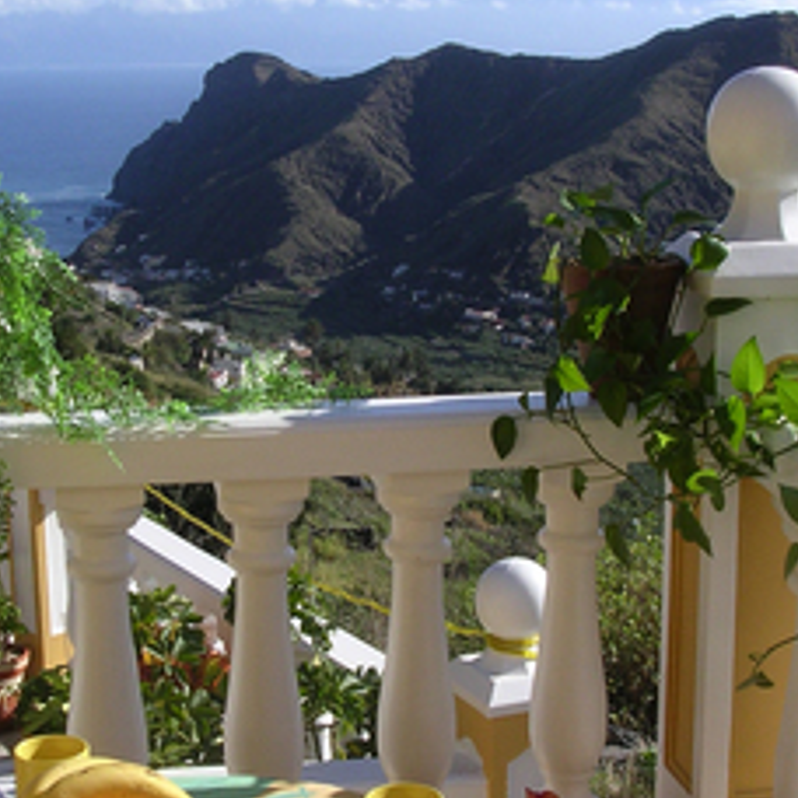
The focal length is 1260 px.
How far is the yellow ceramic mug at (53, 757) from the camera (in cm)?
138.6
